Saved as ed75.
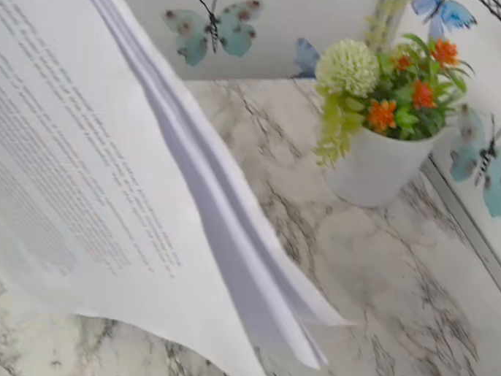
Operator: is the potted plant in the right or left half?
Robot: right
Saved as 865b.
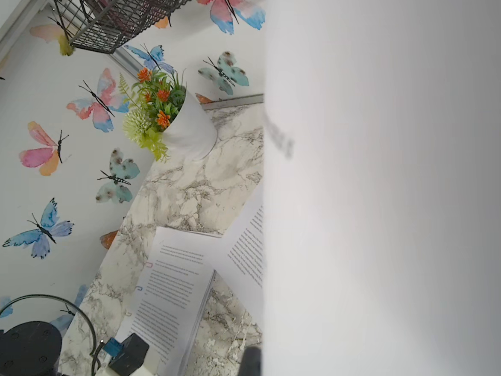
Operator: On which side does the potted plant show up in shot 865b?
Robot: left
